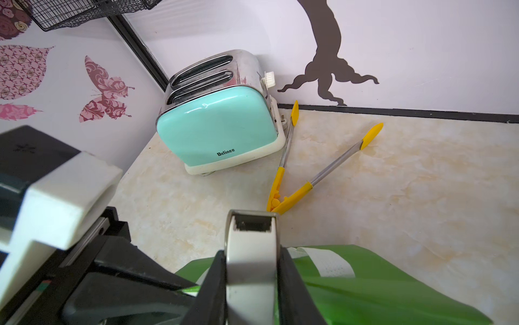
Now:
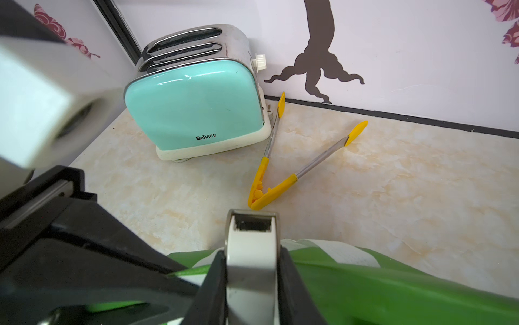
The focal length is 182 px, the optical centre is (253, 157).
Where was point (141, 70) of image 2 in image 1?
[168, 102]
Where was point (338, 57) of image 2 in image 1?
[348, 61]
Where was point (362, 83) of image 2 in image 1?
[377, 83]
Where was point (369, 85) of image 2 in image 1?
[384, 84]
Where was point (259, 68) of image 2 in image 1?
[268, 86]
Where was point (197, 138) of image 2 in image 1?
[218, 154]
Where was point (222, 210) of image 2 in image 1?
hidden
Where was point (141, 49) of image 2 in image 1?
[167, 78]
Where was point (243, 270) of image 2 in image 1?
moved
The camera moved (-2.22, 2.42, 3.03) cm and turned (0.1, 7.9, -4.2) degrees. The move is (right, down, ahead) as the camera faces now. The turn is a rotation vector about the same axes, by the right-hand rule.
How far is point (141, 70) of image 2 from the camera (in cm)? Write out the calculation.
In image 1: (168, 102)
Lens distortion: small, but non-square pixels can throw off triangulation
Estimated depth ≈ 32.4 cm
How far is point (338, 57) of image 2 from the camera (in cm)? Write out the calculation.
In image 1: (348, 61)
Lens distortion: small, but non-square pixels can throw off triangulation
Estimated depth ≈ 42.9 cm
